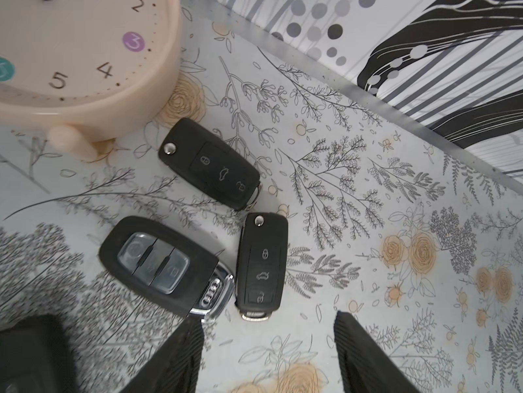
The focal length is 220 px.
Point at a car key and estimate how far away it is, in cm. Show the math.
Location: (261, 266)
Edges: (236, 263), (285, 268)
Span in the image = √((285 − 236)² + (268 − 263)²) = 49 px
Actual span ≈ 3.5 cm
Distance from the camera = focal length × actual span ÷ span in the image = 220 × 3.5 ÷ 49 = 15.7 cm
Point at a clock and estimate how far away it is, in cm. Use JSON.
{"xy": [49, 68], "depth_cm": 10.6}
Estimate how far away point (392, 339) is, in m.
0.20
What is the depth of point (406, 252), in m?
0.22
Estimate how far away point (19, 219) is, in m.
0.12
